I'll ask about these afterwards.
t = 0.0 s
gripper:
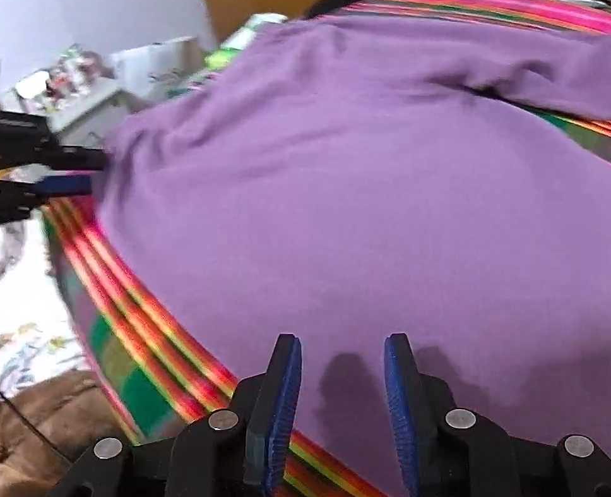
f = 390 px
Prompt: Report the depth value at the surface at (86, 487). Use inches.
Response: 2.2in

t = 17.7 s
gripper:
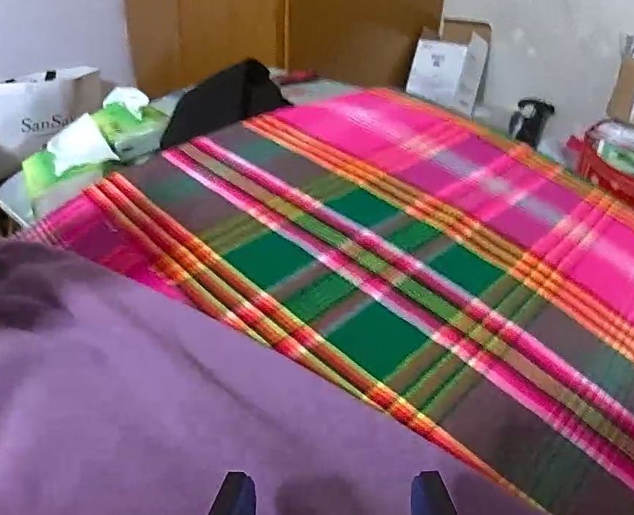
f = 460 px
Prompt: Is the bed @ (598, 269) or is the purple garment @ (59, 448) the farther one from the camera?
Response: The bed

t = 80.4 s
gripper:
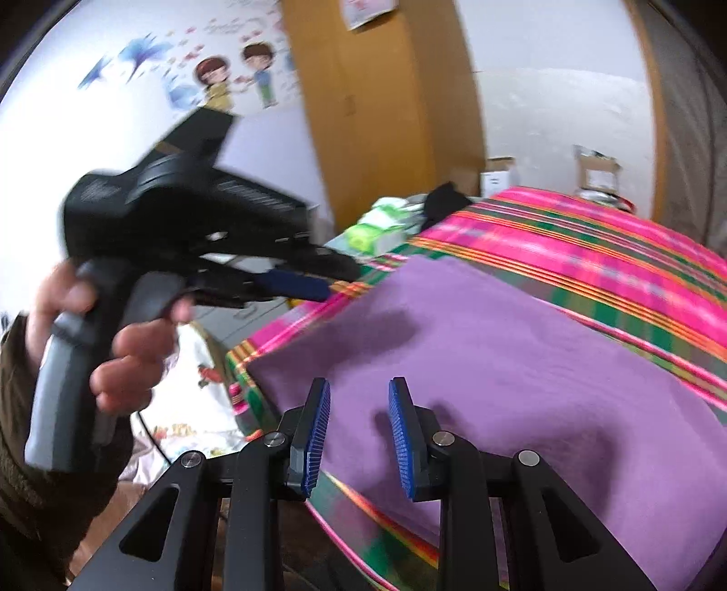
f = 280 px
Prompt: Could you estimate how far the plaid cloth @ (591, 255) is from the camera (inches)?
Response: 11.3in

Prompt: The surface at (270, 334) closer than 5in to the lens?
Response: No

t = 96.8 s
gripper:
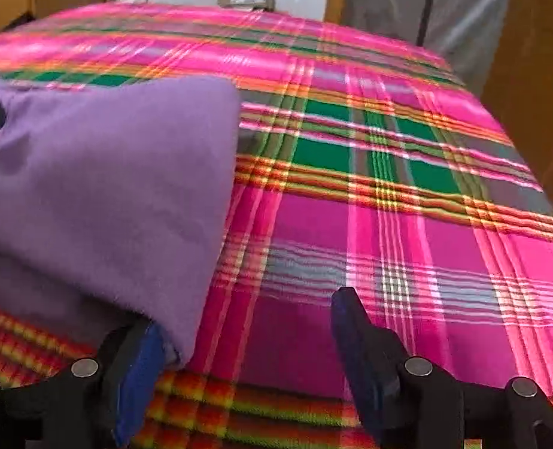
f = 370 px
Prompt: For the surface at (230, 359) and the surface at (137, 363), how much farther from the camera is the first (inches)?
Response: 1.6in

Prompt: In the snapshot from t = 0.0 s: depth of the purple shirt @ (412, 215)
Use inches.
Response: 7.3in

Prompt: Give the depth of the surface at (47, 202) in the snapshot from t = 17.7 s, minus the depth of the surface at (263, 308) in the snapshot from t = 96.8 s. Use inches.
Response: 13.2in

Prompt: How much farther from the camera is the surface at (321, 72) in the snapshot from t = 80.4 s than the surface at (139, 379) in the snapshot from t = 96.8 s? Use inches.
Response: 38.0in

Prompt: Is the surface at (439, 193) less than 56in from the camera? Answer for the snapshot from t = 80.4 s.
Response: Yes

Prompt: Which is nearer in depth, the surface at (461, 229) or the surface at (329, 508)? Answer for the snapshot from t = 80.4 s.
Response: The surface at (329, 508)

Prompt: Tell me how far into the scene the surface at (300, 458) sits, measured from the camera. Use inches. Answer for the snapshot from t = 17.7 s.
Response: 6.1in

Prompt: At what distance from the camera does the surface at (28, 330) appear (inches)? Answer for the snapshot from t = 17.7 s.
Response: 7.7in

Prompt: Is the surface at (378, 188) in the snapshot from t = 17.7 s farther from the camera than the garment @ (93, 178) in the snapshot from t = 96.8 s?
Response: Yes

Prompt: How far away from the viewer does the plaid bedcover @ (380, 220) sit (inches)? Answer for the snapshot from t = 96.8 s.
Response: 7.6in

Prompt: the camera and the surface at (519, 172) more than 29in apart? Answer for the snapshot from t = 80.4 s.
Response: Yes

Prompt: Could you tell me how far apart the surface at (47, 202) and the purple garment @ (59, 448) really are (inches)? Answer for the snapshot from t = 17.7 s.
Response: 16.5in

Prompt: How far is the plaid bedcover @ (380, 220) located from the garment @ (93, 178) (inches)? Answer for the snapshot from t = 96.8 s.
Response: 5.6in

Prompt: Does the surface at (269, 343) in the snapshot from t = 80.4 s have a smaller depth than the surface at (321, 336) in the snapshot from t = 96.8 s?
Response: No

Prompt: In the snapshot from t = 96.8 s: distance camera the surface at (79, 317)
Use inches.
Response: 4.7in

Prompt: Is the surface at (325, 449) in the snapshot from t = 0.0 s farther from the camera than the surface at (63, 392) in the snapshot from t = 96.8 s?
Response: Yes

